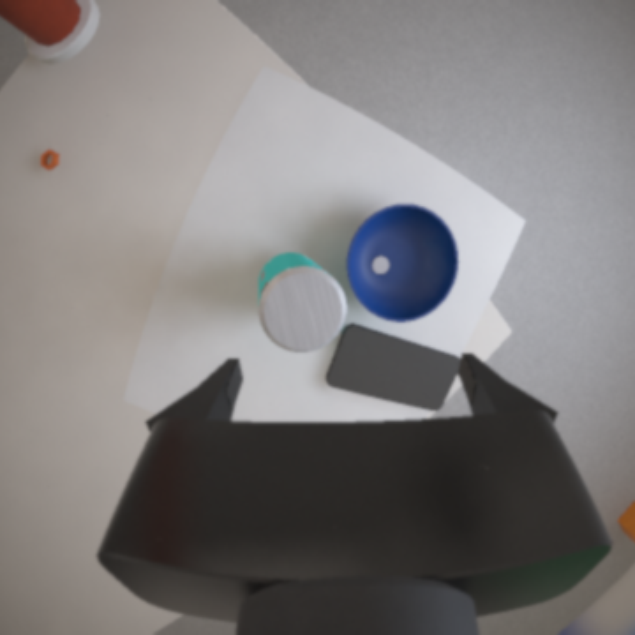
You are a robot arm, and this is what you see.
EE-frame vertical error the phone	0.165 metres down
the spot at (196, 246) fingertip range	0.263 metres
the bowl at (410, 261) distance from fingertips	0.267 metres
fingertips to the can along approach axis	0.110 metres
